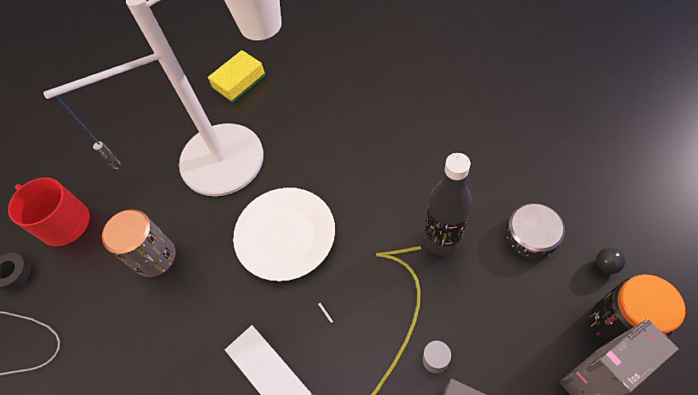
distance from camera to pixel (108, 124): 39.3 inches.
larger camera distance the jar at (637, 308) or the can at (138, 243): The can.
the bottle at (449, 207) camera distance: 26.5 inches.
